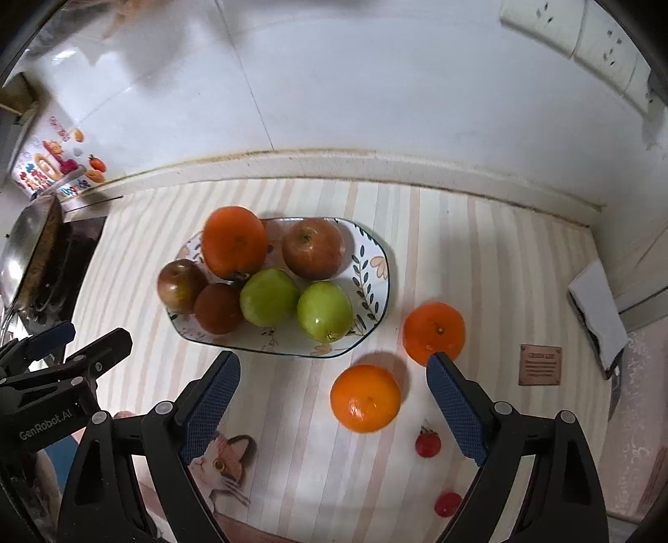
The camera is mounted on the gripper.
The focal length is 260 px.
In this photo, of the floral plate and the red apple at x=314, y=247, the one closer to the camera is the red apple.
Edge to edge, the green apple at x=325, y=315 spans 1.9 in.
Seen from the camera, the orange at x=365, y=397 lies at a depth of 7.9 in.
